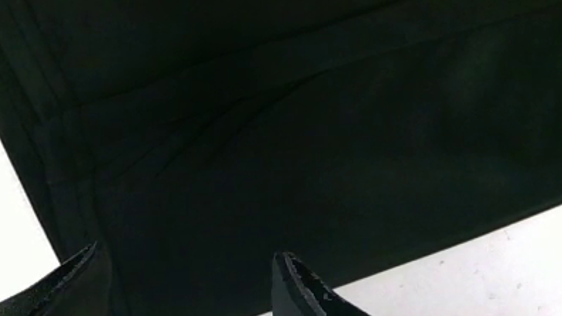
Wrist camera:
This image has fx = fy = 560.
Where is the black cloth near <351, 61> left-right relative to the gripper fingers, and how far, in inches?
For the black cloth near <351, 61>: 2.4 in right.
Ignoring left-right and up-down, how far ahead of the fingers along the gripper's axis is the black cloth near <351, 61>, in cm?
Roughly 10.6 cm ahead of the tips.
